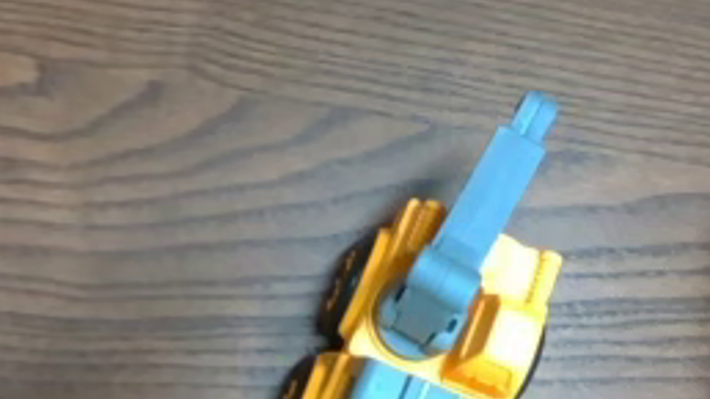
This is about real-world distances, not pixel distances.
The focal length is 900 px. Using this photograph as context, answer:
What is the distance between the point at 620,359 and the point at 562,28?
0.120m

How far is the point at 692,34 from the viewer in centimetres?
32.8

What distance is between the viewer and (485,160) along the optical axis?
0.222 meters

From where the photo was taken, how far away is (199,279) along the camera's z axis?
11.25 inches

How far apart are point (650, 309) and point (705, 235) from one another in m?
0.035

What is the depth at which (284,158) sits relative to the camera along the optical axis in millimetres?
298

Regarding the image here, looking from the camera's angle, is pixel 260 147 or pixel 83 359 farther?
pixel 260 147

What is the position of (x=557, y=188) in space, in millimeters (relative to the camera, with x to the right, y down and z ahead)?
(71, -4, 307)

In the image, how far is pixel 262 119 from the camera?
0.987 ft

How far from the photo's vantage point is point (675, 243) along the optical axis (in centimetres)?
30.8

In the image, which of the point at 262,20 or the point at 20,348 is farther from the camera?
the point at 262,20

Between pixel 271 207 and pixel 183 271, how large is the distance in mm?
34

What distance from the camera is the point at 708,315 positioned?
303mm

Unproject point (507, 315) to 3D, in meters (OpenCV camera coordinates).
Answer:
(0.039, 0.029, 0.226)

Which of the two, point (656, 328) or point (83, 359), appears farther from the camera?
point (656, 328)

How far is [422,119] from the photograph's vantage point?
0.307 metres

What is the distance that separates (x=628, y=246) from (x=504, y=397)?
10.5 centimetres

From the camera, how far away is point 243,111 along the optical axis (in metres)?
0.301

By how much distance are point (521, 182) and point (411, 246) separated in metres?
0.041

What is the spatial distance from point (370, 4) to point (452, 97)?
1.74 inches

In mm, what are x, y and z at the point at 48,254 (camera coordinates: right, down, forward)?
(-94, 17, 282)
